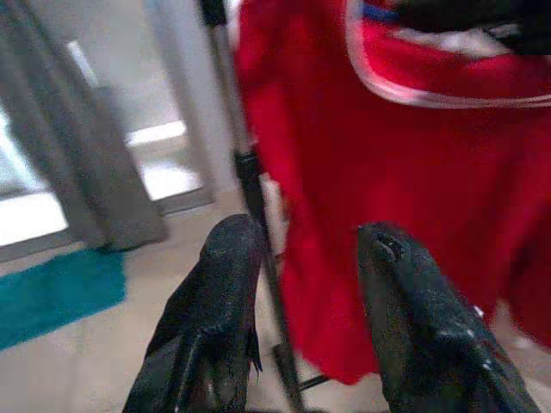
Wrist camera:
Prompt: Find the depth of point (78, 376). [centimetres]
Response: about 95.7cm

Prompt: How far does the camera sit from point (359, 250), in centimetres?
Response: about 9.0cm

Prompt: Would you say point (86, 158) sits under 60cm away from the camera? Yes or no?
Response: no

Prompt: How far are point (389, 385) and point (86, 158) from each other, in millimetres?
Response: about 1104mm

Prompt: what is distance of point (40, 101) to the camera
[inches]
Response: about 35.8in

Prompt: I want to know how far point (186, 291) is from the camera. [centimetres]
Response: about 7.3cm

